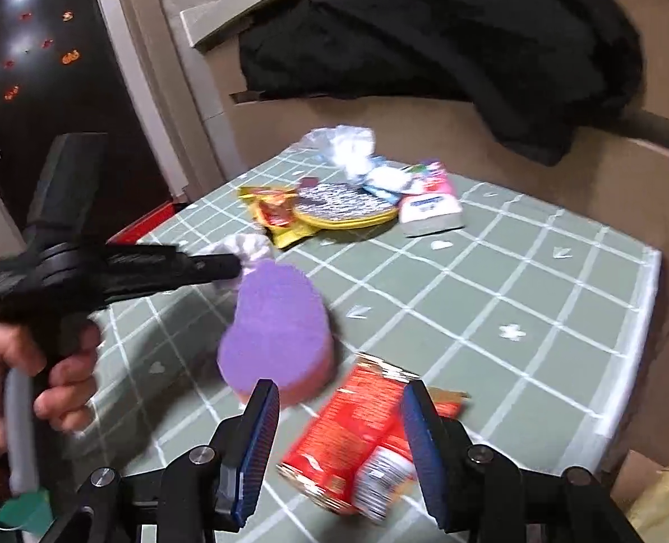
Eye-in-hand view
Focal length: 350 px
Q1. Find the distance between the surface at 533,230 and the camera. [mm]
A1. Roughly 270 millimetres.

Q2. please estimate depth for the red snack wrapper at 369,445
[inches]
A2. The red snack wrapper at 369,445 sits about 6.3 inches away.

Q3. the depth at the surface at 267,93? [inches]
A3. It's roughly 23.4 inches from the lens.

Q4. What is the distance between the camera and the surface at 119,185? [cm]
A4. It's about 182.2 centimetres away.

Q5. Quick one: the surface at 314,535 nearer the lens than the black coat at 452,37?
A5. Yes

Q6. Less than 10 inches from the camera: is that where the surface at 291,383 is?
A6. Yes

